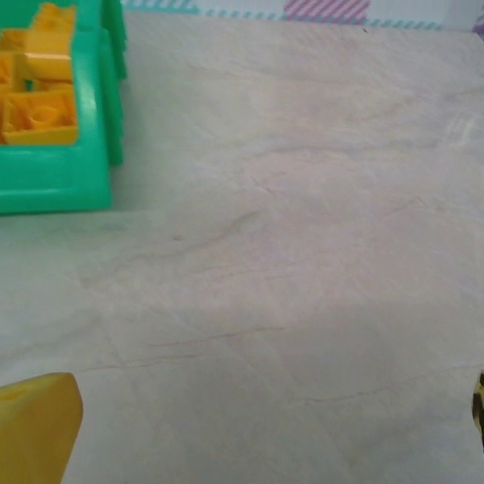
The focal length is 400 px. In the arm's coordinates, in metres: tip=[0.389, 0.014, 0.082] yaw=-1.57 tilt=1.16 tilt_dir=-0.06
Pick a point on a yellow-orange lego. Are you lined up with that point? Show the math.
Yellow-orange lego: pixel (38, 118)
Going straight down, the gripper lands at: (255, 457)
Gap right in the picture ≈ -0.112 m
Gap up in the picture ≈ 0.138 m
Picture right, in the arm's axes = (cos(yaw), sin(yaw)) = (cos(-1.57), sin(-1.57)) = (0.001, -1.000)
Picture up, in the arm's axes = (-sin(yaw), cos(yaw)) = (1.000, 0.001)
Move = gap right × picture right + gap up × picture up = -0.112 × (0.001, -1.000) + 0.138 × (1.000, 0.001) = (0.138, 0.112) m
Target = tip + move = (0.389, 0.014) + (0.138, 0.112) = (0.527, 0.126) m
Distance to move = √(0.138² + 0.112²) = 0.178 m
Lined up (within 0.02 m)? 0.178 ≥ 0.02, so no
